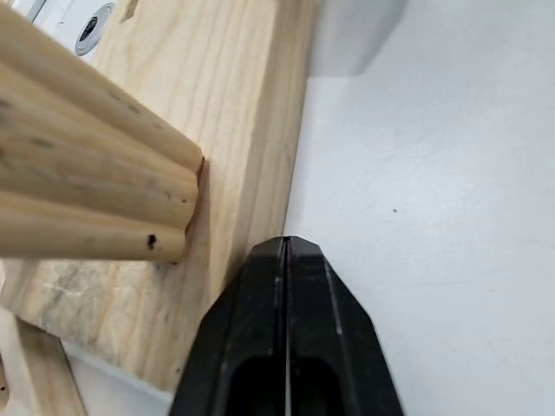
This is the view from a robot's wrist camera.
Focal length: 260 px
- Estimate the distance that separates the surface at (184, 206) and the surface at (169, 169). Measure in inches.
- Roughly 0.5 inches
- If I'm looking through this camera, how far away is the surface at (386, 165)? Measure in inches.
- Roughly 3.9 inches
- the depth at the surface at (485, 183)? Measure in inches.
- Roughly 3.3 inches
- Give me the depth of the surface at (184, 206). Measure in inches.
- Roughly 3.3 inches
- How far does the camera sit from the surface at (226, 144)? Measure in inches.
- Roughly 3.7 inches
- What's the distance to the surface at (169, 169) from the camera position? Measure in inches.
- Roughly 3.2 inches
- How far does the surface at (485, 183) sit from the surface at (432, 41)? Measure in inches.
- Roughly 2.5 inches
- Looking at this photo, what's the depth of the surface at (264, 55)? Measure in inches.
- Roughly 4.0 inches
